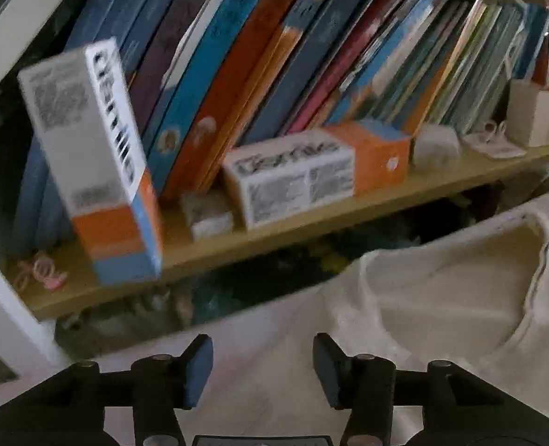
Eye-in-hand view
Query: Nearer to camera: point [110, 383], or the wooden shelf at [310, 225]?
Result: point [110, 383]
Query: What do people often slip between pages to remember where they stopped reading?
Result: A bookmark
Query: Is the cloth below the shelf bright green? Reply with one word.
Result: No
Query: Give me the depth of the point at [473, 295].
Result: approximately 21.1 cm
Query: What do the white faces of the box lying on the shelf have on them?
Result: They have blurry grey and dark printed markings on them.
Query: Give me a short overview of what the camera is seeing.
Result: A wooden shelf holds a row of leaning books in many colours, with a few boxes and small items in front of them. Below the shelf is a rumpled pale cloth, and dark gripper fingers show at the bottom edge.
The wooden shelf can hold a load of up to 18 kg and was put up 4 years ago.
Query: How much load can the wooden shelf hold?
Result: The wooden shelf can hold up to 18 kg.
